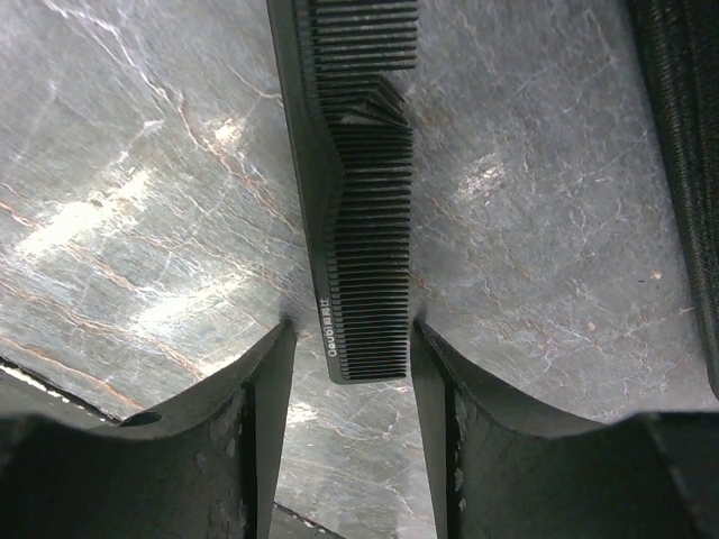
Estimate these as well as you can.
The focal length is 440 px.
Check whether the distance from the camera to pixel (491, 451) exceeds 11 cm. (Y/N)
N.
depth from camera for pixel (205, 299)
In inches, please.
5.5 in.
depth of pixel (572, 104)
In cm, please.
9.4 cm.
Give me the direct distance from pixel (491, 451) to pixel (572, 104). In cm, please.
7.5 cm.
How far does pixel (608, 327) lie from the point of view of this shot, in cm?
14.8 cm.
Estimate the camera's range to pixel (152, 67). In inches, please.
3.5 in.
